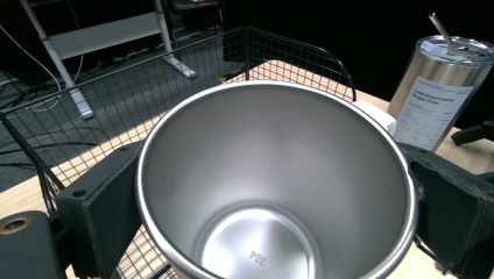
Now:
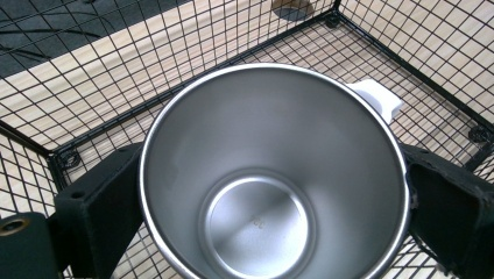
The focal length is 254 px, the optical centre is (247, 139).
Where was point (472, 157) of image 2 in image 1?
hidden
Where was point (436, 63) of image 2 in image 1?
hidden
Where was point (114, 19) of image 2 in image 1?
[108, 129]
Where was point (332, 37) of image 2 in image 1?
hidden
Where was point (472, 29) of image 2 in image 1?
hidden
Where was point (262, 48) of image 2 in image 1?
hidden
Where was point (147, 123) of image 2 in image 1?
hidden
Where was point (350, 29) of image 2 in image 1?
hidden
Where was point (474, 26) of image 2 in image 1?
hidden
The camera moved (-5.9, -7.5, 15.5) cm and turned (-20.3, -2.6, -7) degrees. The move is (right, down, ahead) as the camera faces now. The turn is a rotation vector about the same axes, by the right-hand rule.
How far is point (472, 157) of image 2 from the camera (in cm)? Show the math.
Same point in image 1: hidden, so can't triangulate
Estimated depth ≈ 20.6 cm
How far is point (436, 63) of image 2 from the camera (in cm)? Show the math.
Same point in image 1: hidden, so can't triangulate
Estimated depth ≈ 26.3 cm
